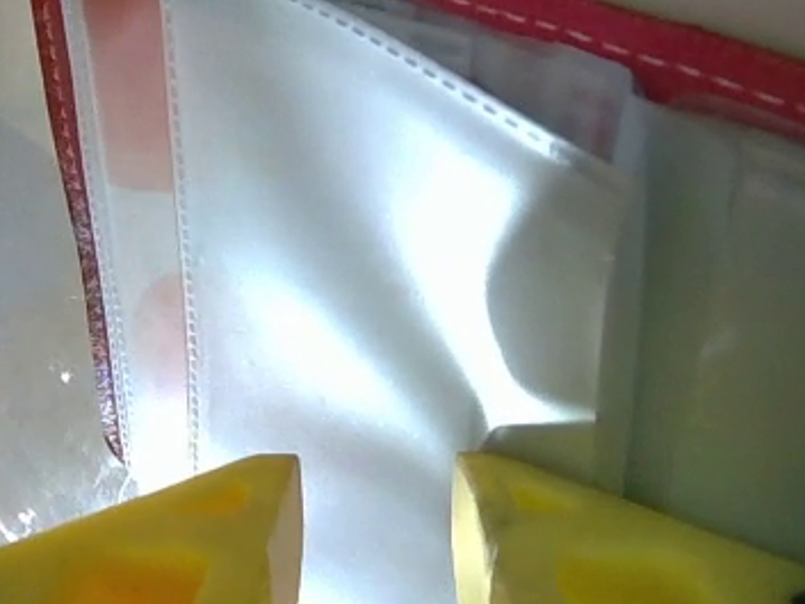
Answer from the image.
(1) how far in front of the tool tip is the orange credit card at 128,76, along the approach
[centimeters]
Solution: 3.2 centimeters.
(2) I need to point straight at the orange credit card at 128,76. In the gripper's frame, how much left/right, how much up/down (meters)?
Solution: Left 0.030 meters, up 0.035 meters.
